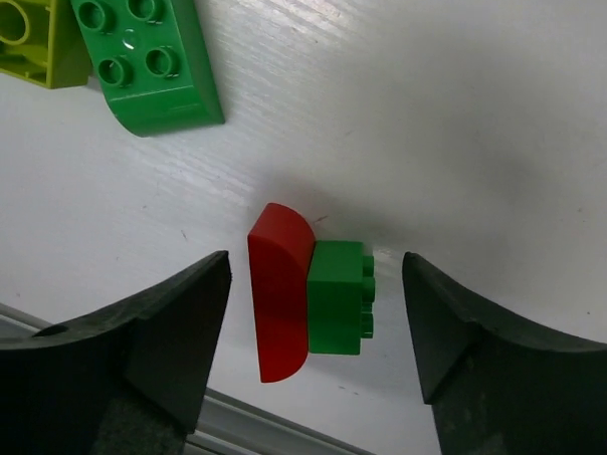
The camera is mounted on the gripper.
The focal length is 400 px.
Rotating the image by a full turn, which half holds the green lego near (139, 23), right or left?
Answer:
left
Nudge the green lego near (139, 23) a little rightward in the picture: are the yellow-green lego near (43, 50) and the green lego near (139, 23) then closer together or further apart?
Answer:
further apart
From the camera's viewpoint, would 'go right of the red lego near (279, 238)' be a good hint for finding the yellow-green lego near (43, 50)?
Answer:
no
